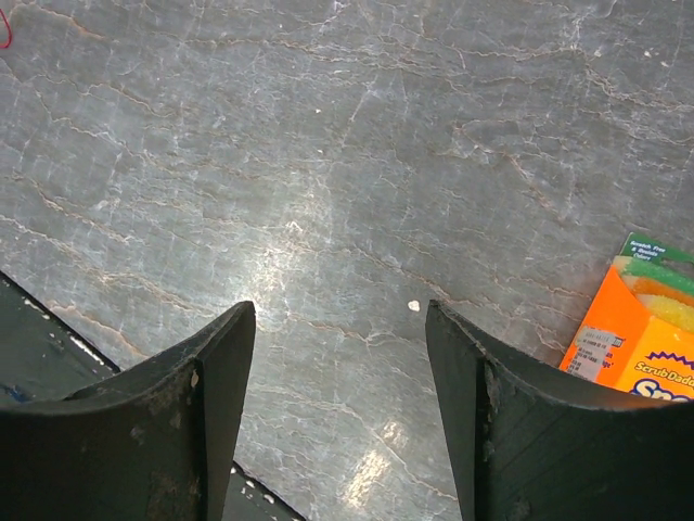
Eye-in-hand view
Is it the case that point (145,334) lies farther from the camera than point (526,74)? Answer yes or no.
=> Yes
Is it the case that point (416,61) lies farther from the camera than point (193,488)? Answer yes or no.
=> Yes
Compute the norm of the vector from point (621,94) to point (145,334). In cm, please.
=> Approximately 32.9 cm
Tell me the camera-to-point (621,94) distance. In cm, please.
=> Approximately 23.7 cm
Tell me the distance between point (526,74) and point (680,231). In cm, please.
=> Approximately 12.3 cm
